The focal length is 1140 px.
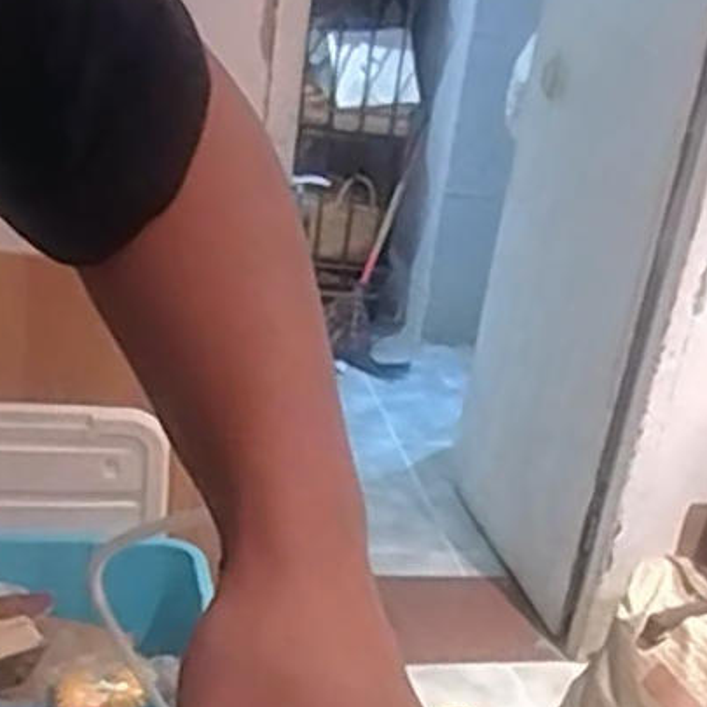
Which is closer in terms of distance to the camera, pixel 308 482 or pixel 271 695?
pixel 271 695

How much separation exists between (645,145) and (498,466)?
34.57 inches

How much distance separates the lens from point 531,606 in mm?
2410

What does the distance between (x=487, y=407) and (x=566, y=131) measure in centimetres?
73.1

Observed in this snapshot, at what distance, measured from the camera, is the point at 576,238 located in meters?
2.385

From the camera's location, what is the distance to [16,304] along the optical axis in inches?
71.25

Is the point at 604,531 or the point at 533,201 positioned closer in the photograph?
the point at 604,531

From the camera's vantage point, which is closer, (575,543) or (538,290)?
(575,543)

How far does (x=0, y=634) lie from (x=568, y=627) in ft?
3.854

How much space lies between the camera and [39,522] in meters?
1.788

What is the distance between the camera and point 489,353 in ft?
9.298

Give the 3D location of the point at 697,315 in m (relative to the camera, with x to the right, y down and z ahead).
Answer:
(0.603, -0.067, 1.997)

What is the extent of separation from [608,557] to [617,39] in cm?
101.0

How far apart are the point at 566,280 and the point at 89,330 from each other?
1092mm

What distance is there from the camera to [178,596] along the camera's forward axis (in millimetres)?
1793

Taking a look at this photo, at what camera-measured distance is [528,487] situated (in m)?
2.567

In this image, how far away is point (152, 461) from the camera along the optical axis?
1784 millimetres

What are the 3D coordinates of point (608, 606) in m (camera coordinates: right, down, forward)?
(0.502, 0.498, 2.204)

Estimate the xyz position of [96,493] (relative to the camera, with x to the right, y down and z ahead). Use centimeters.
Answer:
(-40.4, 22.0, 178.7)

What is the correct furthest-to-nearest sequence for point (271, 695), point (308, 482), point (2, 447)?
point (2, 447) → point (308, 482) → point (271, 695)

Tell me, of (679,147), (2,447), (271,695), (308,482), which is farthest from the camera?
(679,147)

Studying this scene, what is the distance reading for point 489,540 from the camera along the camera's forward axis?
103.41 inches

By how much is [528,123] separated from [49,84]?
2317 millimetres
